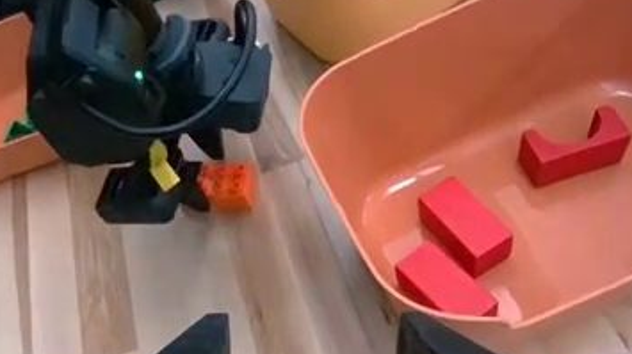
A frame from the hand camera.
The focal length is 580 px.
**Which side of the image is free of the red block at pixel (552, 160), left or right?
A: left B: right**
A

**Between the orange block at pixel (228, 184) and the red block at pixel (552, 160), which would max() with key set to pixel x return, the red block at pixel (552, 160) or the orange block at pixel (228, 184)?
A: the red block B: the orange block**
A

